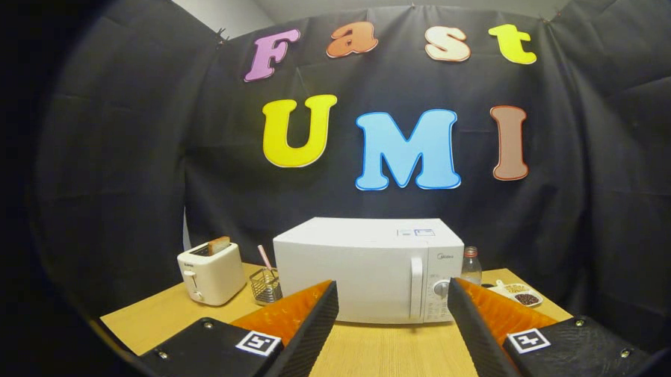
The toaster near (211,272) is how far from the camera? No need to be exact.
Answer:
From where the picture was taken, the toaster near (211,272) is about 54 cm away.
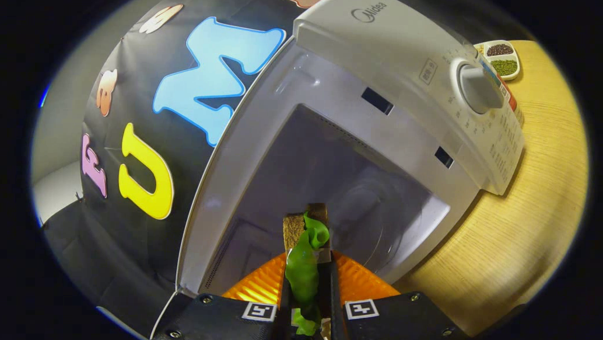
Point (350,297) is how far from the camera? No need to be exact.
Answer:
From where the picture was taken, point (350,297) is about 7 cm away.
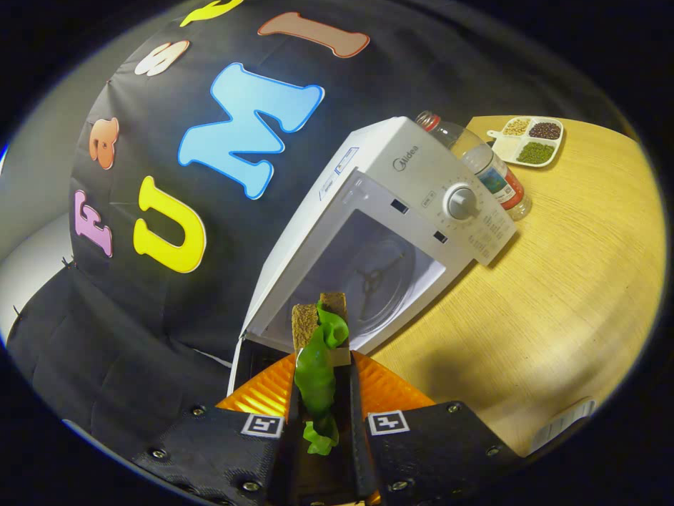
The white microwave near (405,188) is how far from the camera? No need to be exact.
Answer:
From where the picture was taken, the white microwave near (405,188) is about 21 cm away.
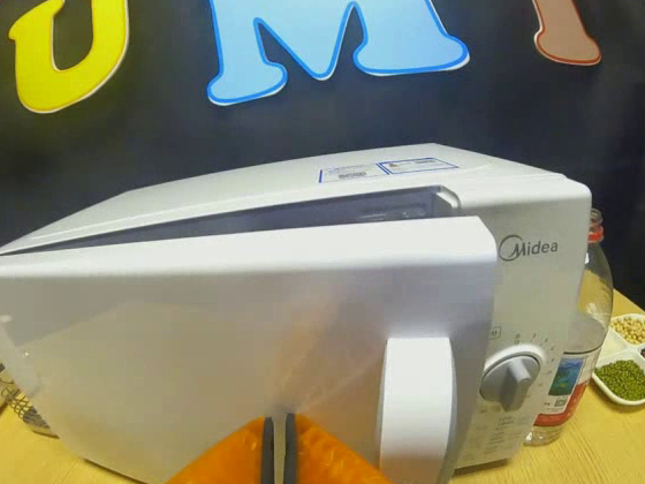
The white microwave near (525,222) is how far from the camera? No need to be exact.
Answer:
From where the picture was taken, the white microwave near (525,222) is about 14 cm away.
